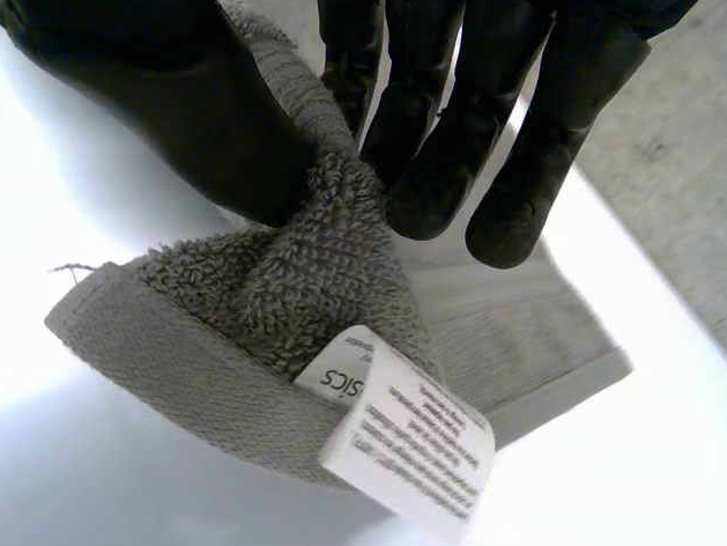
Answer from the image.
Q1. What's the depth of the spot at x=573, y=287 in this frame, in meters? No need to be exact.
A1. 0.42

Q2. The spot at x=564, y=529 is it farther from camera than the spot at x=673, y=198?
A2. No

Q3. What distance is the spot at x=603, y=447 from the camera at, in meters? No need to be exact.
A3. 0.33

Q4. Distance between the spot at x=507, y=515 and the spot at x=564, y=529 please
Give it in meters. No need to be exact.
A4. 0.04

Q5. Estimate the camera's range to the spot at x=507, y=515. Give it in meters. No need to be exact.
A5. 0.27

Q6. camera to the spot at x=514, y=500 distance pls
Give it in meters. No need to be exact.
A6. 0.28

